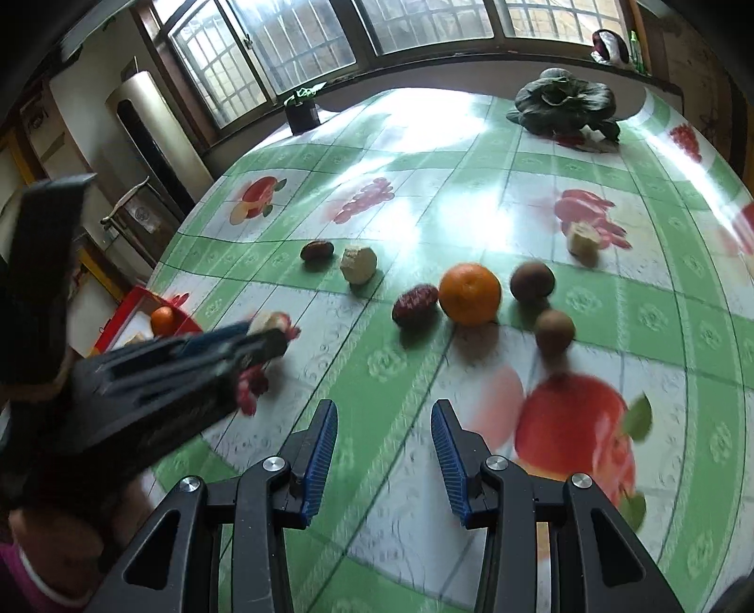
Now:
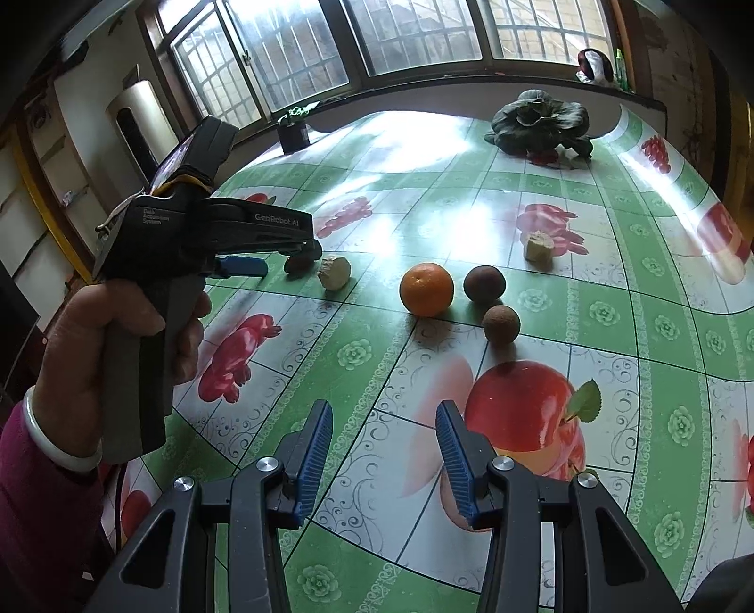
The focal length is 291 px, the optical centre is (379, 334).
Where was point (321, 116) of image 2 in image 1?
[329, 96]
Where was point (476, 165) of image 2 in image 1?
[501, 145]
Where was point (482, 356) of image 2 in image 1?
[532, 367]
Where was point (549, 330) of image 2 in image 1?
[600, 336]
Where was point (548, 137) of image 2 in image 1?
[575, 118]
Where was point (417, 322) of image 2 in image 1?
[457, 324]
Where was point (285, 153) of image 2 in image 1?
[294, 134]
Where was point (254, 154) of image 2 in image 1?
[261, 137]
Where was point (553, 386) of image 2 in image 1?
[606, 402]
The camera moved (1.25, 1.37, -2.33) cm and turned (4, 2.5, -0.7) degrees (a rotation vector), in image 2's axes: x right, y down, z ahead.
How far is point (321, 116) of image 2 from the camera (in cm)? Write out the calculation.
Same point in image 1: (329, 96)
Lens distortion: too large to triangulate
Depth ≈ 111.6 cm
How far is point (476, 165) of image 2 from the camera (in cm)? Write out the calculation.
Same point in image 1: (501, 145)
Lens distortion: too large to triangulate
Depth ≈ 32.9 cm
